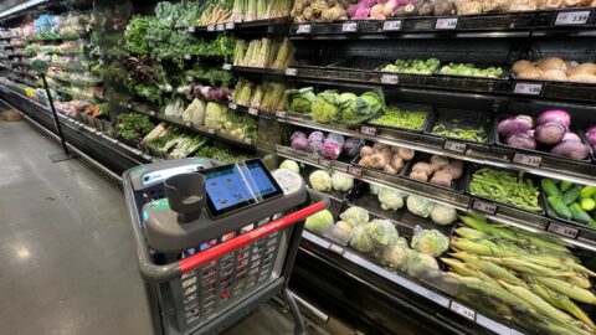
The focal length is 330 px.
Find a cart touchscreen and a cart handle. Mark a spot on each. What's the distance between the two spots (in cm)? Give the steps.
Cart touchscreen: pixel (239, 186), depth ≈ 93.0 cm
Cart handle: pixel (248, 237), depth ≈ 87.2 cm
Difference across the image ≈ 13.8 cm
Depth difference = 93.0 − 87.2 = 5.8 cm
Distance = √(difference across the image² + depth difference²) = √(13.8² + 5.8²) = 15.0 cm
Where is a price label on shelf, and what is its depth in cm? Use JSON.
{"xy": [573, 17], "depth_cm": 108.1}
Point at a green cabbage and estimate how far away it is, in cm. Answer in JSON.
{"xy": [430, 242], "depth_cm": 146.4}
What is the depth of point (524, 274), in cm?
130.5
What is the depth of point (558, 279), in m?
1.25
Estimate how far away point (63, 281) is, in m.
1.89
